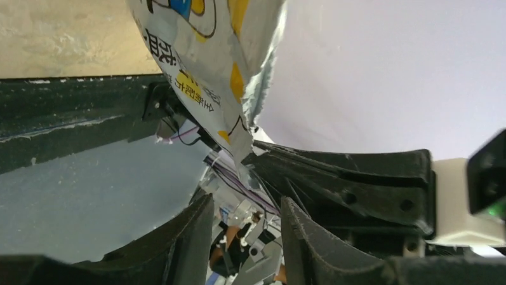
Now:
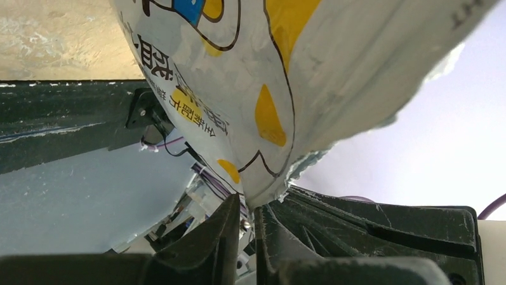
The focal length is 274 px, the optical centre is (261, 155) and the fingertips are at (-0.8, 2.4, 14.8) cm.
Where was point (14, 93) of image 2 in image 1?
[49, 88]
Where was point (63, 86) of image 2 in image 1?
[88, 81]
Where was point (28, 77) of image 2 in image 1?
[60, 74]
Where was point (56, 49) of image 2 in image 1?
[81, 47]
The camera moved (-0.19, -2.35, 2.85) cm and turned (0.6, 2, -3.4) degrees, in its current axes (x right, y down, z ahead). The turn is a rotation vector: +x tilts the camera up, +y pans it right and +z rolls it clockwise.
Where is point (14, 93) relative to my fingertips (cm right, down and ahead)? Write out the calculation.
Same point in image 1: (49, 88)
Lens distortion: small
With the camera's turn undone = (49, 88) rotated by (-0.6, -2, 3.4) degrees = (38, 76)
Disparity in x = 38 - 14 = 24 px
Pixels from centre = 38 - 261 = -223 px
Depth = (focal length * move right - pixels from centre * move ahead) / disparity = (274 * (-0.19) - (-223) * 2.85) / 24 = (-52.06 - (-635.55)) / 24 = 583.49 / 24 = 24.3 cm
Right of the camera: about -22.3 cm
Down from the camera: about -5.6 cm
Offset = (right, down, depth) - fingertips = (-22.3, -5.6, 24.3) - (-0.8, 2.4, 14.8) = (-21.5, -8.0, 9.5) cm
Between the fingers? no
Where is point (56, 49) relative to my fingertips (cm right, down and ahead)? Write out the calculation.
Same point in image 1: (81, 47)
Lens distortion: small
With the camera's turn undone = (81, 47) rotated by (-0.6, -2, 3.4) degrees = (75, 37)
Disparity in x = 75 - 56 = 19 px
Pixels from centre = 75 - 261 = -186 px
Depth = (focal length * move right - pixels from centre * move ahead) / disparity = (274 * (-0.19) - (-186) * 2.85) / 19 = (-52.06 - (-530.1)) / 19 = 478.04 / 19 = 25.2 cm
Right of the camera: about -19.2 cm
Down from the camera: about -9.9 cm
Offset = (right, down, depth) - fingertips = (-19.2, -9.9, 25.2) - (-0.8, 2.4, 14.8) = (-18.4, -12.3, 10.4) cm
Between the fingers? no
